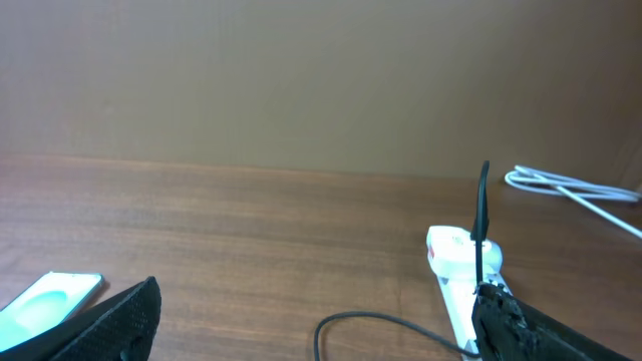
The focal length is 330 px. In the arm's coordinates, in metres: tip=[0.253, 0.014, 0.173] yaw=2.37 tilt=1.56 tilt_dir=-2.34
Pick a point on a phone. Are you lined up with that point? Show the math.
Phone: at (58, 294)
Where the gripper would land if it went straight down: below the picture
Error right in the picture: about -0.257 m
Error up in the picture: about 0.171 m
Picture right, in the arm's axes = (cos(yaw), sin(yaw)) = (cos(2.37), sin(2.37)) = (-0.717, 0.697)
Picture up, in the arm's axes = (-sin(yaw), cos(yaw)) = (-0.697, -0.717)
Move = error right * picture right + error up * picture up = -0.257 * (-0.717, 0.697) + 0.171 * (-0.697, -0.717) = (0.065, -0.302) m
Goal = tip + move = (0.253, 0.014) + (0.065, -0.302) = (0.318, -0.288) m
Distance to move = sqrt(0.065^2 + (-0.302)^2) = 0.309 m
Lined up (within 0.02 m)? 0.309 >= 0.02, so no
